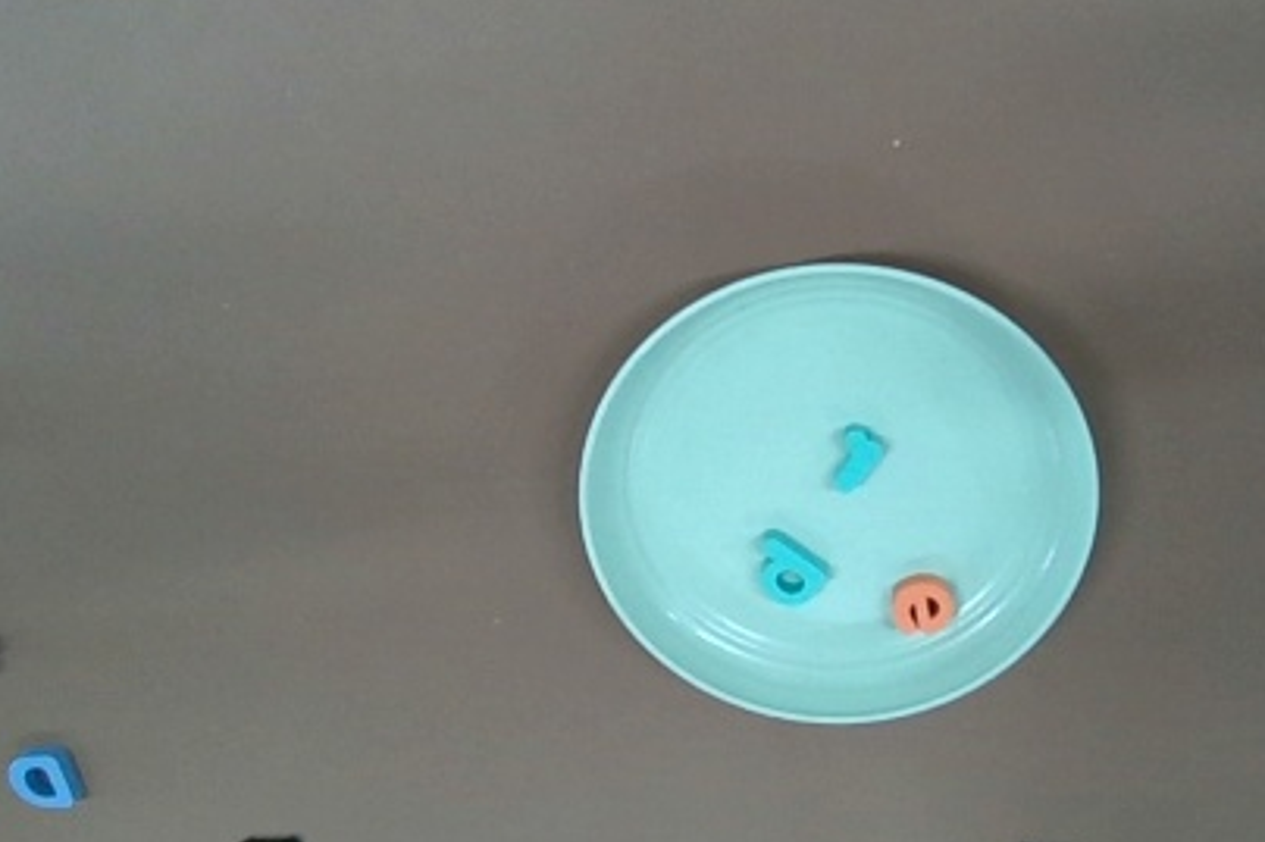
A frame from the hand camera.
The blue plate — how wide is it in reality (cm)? roughly 19.7 centimeters
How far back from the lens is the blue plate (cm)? 48.0 centimeters or so.
